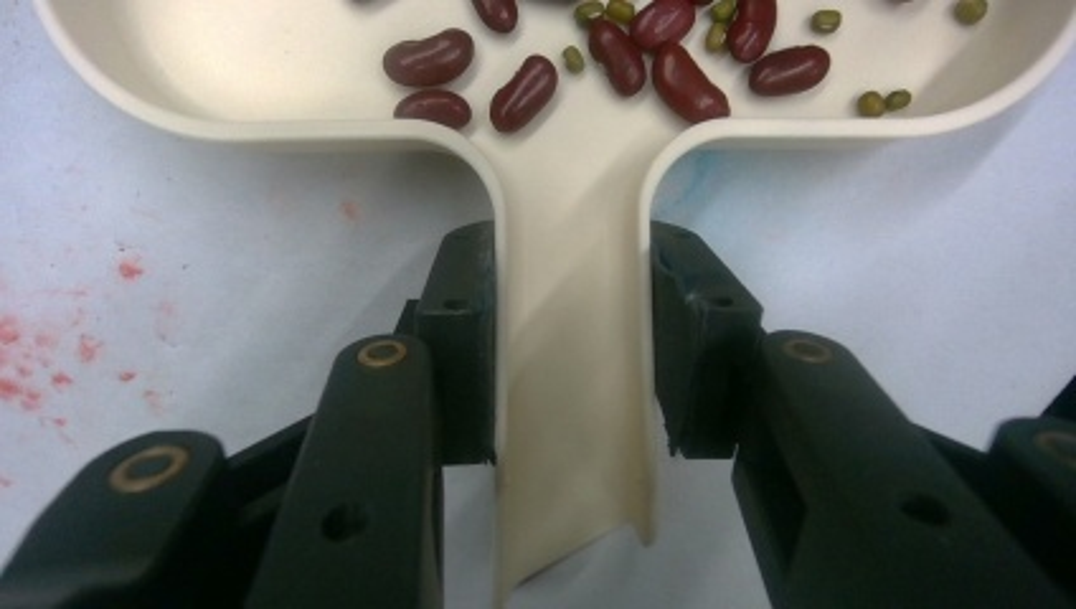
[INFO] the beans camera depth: 0.09 metres
